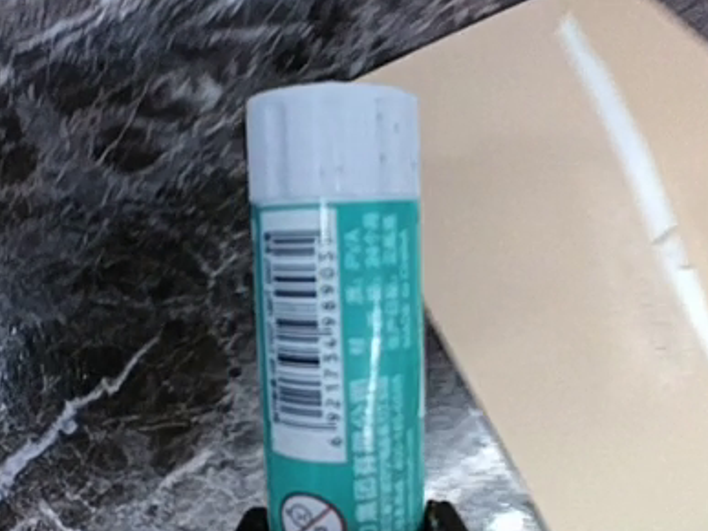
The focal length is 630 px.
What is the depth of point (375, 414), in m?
0.07
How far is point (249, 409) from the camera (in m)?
0.17
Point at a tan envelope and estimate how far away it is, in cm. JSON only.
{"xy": [633, 218], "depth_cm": 20.1}
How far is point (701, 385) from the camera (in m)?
0.20
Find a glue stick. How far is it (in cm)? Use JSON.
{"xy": [333, 149], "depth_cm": 7.6}
